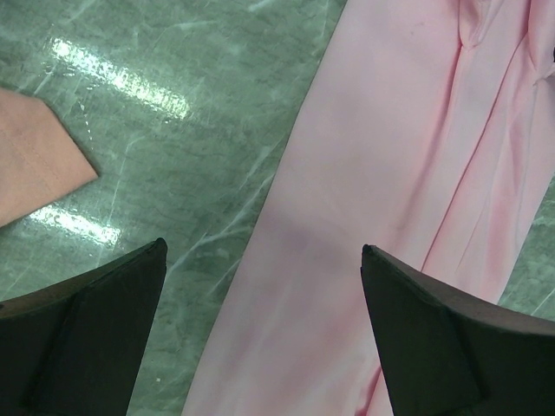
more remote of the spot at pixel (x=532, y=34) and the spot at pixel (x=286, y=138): The spot at pixel (x=532, y=34).
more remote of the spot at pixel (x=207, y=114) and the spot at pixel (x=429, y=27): The spot at pixel (x=429, y=27).
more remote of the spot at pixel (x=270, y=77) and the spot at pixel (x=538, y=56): The spot at pixel (x=538, y=56).
